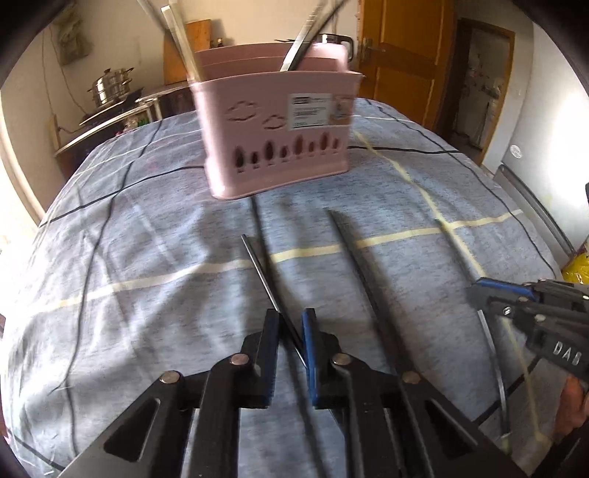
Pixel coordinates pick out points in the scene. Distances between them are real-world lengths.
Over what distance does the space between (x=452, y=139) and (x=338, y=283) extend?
139.65 inches

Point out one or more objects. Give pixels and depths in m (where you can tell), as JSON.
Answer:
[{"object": "steel pot", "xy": [110, 86]}, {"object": "black chopstick", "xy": [264, 276], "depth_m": 0.145}, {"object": "yellow bag", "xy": [578, 267]}, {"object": "pink utensil basket", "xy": [276, 147], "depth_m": 0.181}, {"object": "wooden door", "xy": [401, 55]}]

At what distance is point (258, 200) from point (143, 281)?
0.12 metres

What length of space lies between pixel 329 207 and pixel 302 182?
0.04 metres

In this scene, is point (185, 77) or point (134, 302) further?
point (185, 77)

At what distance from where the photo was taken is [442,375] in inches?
3.96

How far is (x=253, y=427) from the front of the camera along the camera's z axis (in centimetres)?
8.9

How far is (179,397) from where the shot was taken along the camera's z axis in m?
0.06

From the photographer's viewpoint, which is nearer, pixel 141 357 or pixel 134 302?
pixel 141 357

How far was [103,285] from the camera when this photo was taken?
13.3 centimetres

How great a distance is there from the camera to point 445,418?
1.66 inches

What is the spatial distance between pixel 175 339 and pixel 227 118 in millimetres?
157

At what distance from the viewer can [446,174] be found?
0.24 metres

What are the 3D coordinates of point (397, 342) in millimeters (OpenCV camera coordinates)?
(62, 50, 116)

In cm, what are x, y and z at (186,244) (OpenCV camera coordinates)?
(-7.9, -1.0, 15.7)

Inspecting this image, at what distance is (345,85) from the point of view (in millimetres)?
152

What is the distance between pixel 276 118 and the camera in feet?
0.52

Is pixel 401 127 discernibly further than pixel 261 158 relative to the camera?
Yes
